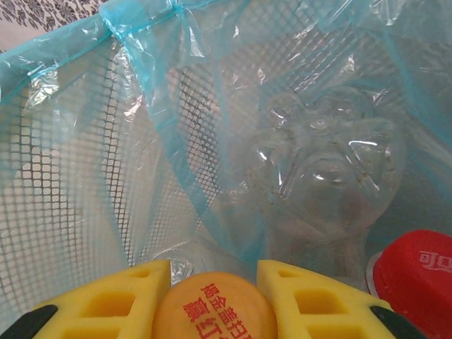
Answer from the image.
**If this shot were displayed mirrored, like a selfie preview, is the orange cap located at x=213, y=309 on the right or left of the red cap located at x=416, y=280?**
right

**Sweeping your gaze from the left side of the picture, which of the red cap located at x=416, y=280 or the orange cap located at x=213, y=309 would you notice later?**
the red cap

